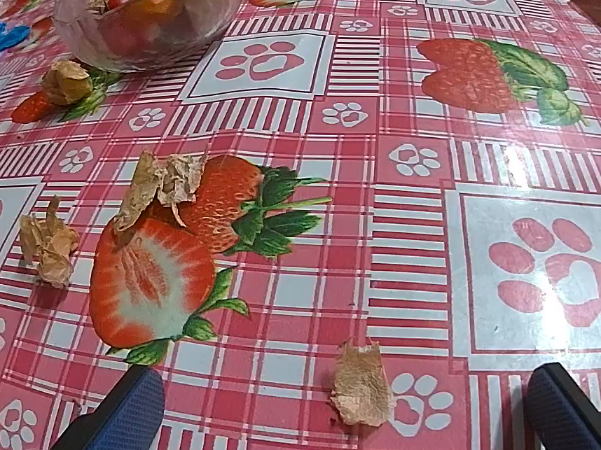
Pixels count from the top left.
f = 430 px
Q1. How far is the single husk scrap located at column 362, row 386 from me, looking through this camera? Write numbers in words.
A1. Eleven centimetres.

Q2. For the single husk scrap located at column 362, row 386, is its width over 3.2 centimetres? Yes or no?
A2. No.

